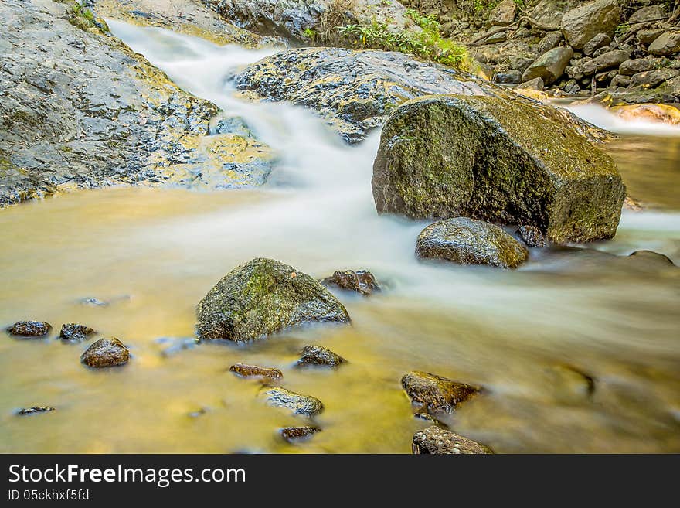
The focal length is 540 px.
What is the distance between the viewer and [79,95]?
654cm

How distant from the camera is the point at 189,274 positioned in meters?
3.96

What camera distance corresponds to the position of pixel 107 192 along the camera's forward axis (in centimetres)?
604

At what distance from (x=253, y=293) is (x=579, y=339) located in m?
1.90

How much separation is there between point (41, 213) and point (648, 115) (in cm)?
1285

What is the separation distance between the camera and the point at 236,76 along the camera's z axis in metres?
9.29

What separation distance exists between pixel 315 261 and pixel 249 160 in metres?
2.85

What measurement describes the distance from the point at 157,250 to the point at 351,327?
7.00ft

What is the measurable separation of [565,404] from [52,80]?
6616mm

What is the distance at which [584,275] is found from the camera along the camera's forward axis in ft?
13.7

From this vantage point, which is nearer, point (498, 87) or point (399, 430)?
point (399, 430)

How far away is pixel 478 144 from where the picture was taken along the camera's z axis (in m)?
4.61

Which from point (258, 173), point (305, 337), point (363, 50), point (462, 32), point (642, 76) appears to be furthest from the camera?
point (462, 32)

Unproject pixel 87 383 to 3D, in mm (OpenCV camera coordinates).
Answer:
(-1095, 563, 2334)

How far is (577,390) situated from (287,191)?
4.74 metres

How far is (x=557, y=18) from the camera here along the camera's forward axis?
84.8 ft

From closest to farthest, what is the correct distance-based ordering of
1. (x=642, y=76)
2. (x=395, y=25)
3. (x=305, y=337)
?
(x=305, y=337) < (x=395, y=25) < (x=642, y=76)

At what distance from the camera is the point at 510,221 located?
4.65 meters

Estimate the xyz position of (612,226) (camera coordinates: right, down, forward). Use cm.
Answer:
(249, -25, 491)

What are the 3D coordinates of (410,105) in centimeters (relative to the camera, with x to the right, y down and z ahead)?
(64, -134, 486)

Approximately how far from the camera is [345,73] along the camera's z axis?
27.4 ft

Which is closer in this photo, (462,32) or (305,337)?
(305,337)

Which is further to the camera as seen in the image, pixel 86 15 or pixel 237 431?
pixel 86 15
